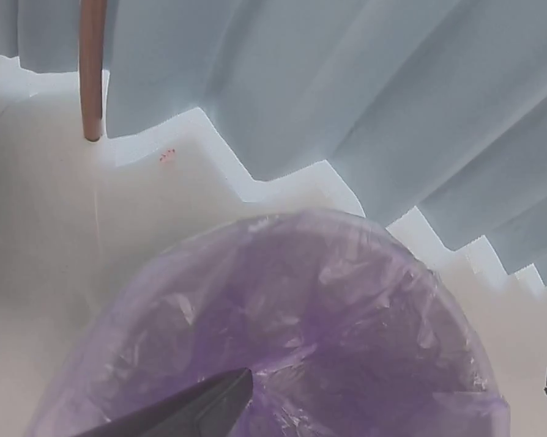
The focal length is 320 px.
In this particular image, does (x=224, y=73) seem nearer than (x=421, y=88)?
No

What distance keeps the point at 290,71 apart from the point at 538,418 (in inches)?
29.16

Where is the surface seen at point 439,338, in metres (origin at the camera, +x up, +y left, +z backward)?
(-0.083, -0.105, -0.183)

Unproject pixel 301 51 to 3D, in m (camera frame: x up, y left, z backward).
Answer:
(0.178, -0.021, -0.321)

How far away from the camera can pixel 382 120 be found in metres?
0.427

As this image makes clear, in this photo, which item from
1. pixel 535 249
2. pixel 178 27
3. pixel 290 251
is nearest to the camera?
pixel 290 251

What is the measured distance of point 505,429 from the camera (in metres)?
0.141

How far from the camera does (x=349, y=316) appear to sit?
0.204 metres

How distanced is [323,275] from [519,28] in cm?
33.5

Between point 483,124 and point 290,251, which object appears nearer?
point 290,251

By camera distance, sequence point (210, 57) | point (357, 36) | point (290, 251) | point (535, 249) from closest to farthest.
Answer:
point (290, 251) < point (357, 36) < point (210, 57) < point (535, 249)

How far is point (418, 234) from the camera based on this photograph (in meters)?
0.551

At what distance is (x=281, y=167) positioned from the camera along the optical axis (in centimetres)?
45.6

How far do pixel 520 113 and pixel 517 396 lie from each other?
1.729ft

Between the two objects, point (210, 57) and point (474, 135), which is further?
point (210, 57)

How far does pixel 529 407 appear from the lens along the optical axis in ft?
1.363

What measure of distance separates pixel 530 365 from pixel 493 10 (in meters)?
0.673

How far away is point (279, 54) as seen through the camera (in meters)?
0.343

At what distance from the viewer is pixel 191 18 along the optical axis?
1.091 feet

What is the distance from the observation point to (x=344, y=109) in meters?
0.409

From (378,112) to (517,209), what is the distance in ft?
0.906

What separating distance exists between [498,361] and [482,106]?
481 mm

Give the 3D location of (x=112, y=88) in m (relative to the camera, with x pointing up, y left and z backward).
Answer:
(0.139, 0.187, -0.346)
